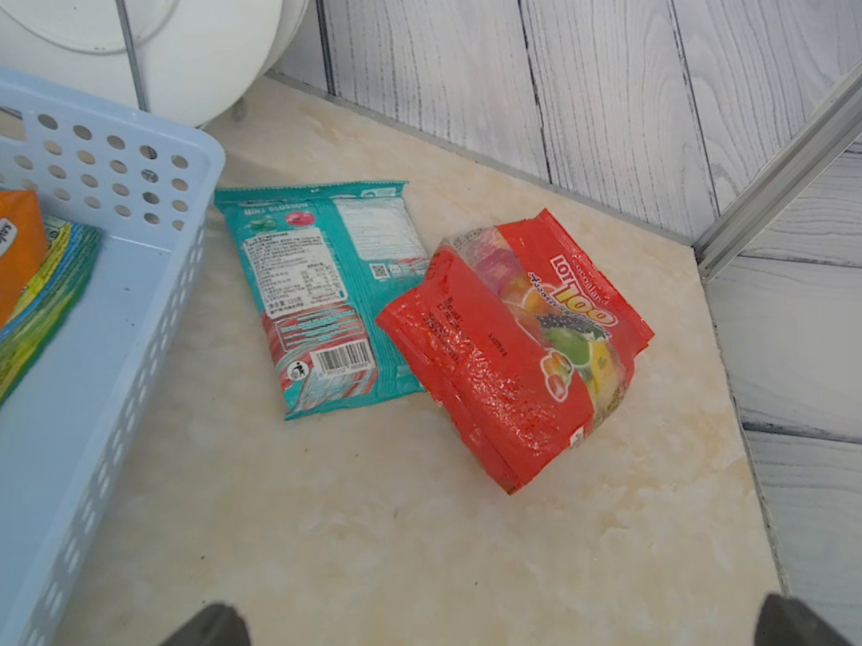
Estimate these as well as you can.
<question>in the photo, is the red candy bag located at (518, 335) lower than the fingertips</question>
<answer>no</answer>
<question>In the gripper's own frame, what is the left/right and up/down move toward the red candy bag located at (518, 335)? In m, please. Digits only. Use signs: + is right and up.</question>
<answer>[0.006, -0.073]</answer>
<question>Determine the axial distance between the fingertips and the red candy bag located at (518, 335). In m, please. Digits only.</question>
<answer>0.221</answer>
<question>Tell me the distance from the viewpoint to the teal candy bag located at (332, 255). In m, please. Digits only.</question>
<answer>0.355</answer>
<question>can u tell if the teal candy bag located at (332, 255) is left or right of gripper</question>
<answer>left</answer>
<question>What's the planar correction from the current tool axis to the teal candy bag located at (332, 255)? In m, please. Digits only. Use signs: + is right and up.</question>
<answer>[-0.117, -0.043]</answer>
